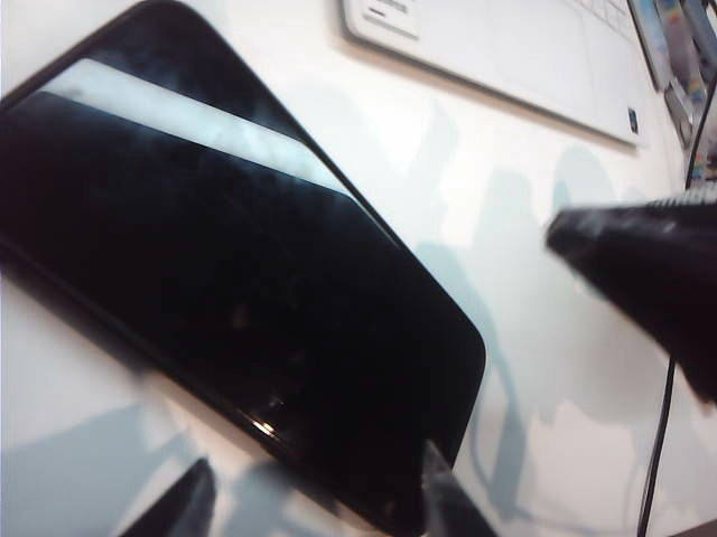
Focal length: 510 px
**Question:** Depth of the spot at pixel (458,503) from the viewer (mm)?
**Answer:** That's 85 mm.

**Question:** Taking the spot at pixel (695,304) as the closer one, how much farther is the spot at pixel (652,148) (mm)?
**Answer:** Roughly 285 mm farther from the camera.

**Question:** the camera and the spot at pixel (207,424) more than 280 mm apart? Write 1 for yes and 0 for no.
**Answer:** 0

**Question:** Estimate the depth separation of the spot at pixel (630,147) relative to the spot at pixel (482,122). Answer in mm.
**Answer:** Close to 133 mm.

